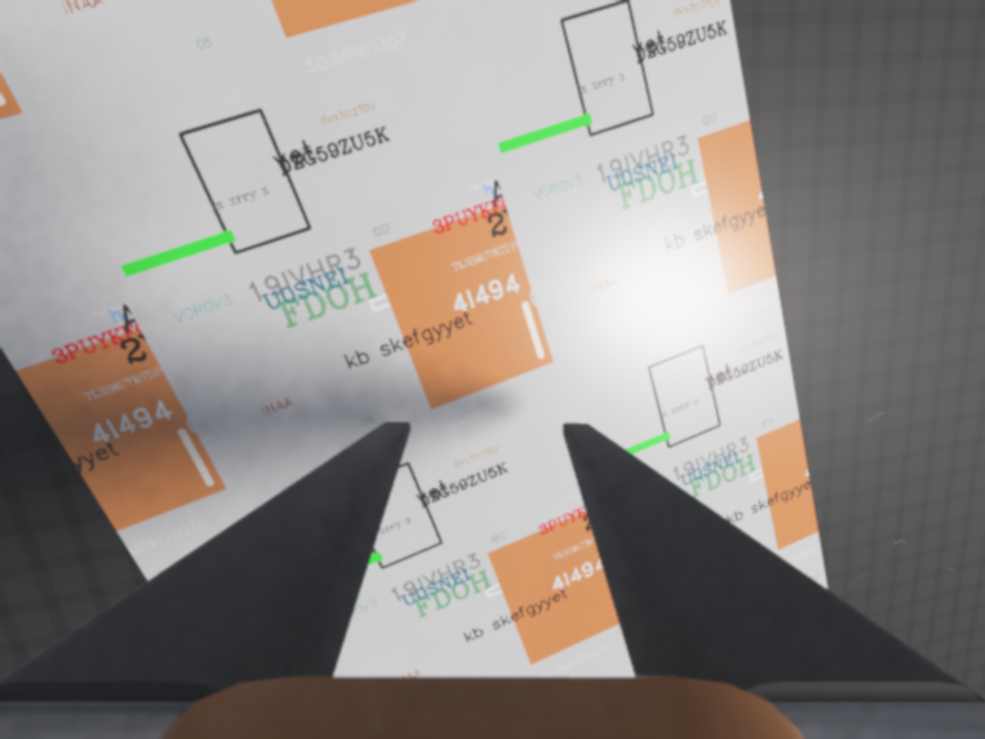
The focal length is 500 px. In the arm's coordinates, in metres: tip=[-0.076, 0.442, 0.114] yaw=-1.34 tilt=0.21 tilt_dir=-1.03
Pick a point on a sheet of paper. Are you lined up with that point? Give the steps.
Sheet of paper: at (400, 274)
Where the gripper would land: (475, 409)
Gap right in the image ~ -0.020 m
Gap up in the image ~ 0.040 m
Image right, in the arm's axes = (cos(yaw), sin(yaw)) = (cos(-1.34), sin(-1.34)) = (0.229, -0.973)
Image up, in the arm's axes = (-sin(yaw), cos(yaw)) = (0.973, 0.229)
Move = gap right * image right + gap up * image up = -0.020 * (0.229, -0.973) + 0.040 * (0.973, 0.229) = (0.034, 0.029) m
Target = tip + move = (-0.076, 0.442) + (0.034, 0.029) = (-0.042, 0.471) m
Distance to move = sqrt(0.034**2 + 0.029**2) = 0.045 m
Lined up (within 0.02 m)? 0.045 >= 0.02, so no
